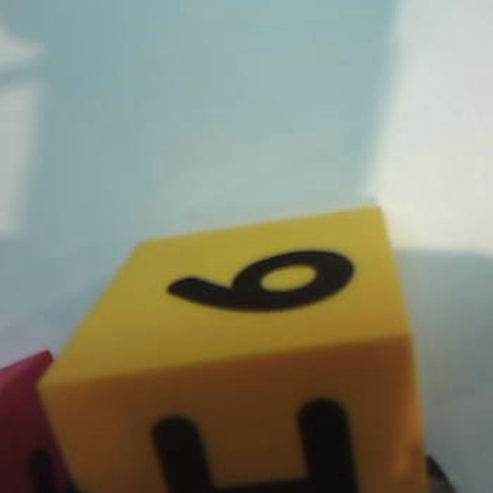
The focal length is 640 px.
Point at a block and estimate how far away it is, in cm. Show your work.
Position in the image: (233, 404)
Endpoints: (54, 427), (414, 382)
Size in pixels = sqrt((414 - 54)^2 + (427 - 382)^2) = 363 px
Real size: about 4.6 cm
Distance from the camera = focal length * real size / size in pixels = 640 * 4.6 / 363 = 8.1 cm
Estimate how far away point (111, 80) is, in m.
0.13
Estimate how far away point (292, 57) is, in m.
0.13
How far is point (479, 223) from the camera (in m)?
0.13
